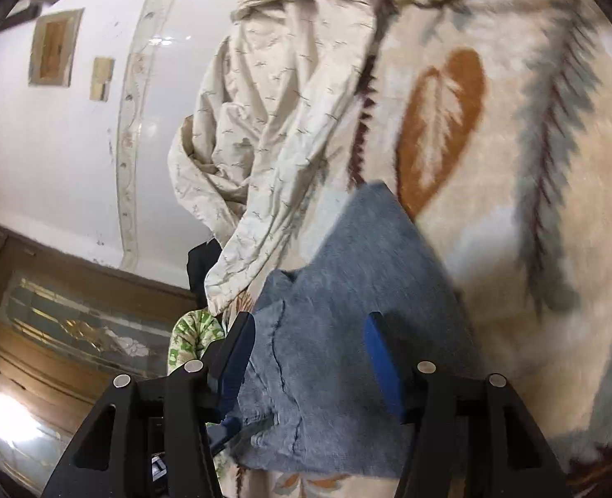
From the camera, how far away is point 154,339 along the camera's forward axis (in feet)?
3.62

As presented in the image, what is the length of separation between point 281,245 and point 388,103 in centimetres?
28.5

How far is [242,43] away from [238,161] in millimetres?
251

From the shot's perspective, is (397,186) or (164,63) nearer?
(397,186)

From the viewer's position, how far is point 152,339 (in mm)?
1098

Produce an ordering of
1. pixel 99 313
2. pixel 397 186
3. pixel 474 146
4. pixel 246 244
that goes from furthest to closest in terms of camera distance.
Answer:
pixel 99 313, pixel 246 244, pixel 397 186, pixel 474 146

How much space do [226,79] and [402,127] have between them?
41.3 centimetres

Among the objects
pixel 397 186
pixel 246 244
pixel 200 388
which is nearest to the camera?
pixel 200 388

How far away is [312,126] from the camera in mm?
331

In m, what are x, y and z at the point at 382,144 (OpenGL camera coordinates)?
(0.077, 0.105, -0.232)

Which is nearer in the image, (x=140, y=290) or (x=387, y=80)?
(x=387, y=80)

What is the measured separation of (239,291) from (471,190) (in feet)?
1.75

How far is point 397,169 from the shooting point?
206mm

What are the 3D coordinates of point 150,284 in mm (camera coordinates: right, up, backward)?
(-880, -198, -1236)

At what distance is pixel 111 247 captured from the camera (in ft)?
3.83

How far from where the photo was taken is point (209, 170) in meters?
0.53

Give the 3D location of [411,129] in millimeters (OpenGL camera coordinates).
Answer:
(95, 108, -198)

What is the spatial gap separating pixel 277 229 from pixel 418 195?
29.0 centimetres

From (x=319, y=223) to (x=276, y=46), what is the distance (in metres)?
0.34

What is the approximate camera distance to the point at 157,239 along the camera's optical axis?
1.13 metres

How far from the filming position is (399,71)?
227 mm

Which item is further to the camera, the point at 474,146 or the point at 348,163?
the point at 348,163

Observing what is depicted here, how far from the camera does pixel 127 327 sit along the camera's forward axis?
105.3 centimetres
